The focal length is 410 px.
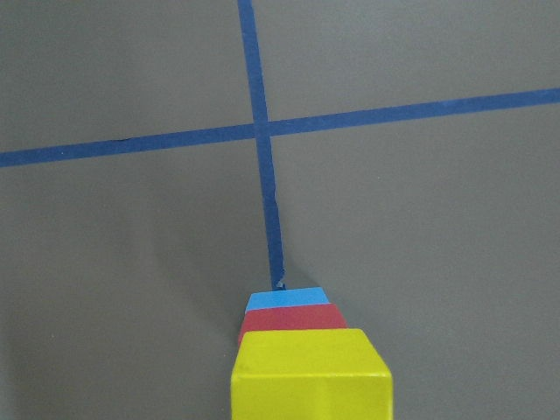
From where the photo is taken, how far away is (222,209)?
276mm

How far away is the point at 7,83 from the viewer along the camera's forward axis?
27.5cm

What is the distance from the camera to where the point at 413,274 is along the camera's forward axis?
0.902 feet

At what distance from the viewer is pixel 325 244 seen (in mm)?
275

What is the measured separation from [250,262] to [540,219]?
19.8 cm

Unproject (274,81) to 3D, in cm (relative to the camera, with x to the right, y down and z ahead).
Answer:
(-0.4, -8.8, 27.4)

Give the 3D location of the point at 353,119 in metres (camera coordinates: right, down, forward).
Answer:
(0.050, -0.062, 0.274)

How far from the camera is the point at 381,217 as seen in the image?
27.5cm

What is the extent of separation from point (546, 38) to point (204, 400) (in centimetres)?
33.7

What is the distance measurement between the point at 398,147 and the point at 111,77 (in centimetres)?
20.0

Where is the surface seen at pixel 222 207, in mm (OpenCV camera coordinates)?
(-39, -3, 276)

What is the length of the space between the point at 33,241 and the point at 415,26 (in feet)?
0.974

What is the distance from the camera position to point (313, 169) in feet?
0.900

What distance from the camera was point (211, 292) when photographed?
27.7 cm

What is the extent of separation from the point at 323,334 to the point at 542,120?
0.222m

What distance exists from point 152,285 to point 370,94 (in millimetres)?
197

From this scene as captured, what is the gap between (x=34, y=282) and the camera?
27.8 centimetres

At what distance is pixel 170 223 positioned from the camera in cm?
27.6
